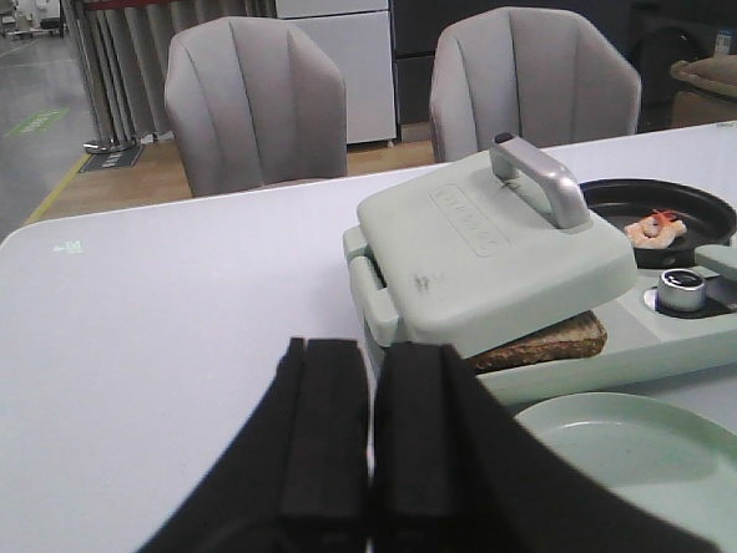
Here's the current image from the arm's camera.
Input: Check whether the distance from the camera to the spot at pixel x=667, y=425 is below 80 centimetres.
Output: Yes
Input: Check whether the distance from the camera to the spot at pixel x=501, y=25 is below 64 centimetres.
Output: No
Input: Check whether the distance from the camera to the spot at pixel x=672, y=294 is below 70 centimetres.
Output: Yes
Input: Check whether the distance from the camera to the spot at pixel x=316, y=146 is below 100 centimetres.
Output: No
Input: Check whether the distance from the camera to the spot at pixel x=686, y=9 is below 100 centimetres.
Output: No
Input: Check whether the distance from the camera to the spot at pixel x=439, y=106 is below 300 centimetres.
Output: Yes
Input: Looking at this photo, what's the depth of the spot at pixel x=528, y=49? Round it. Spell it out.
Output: One hundred forty centimetres
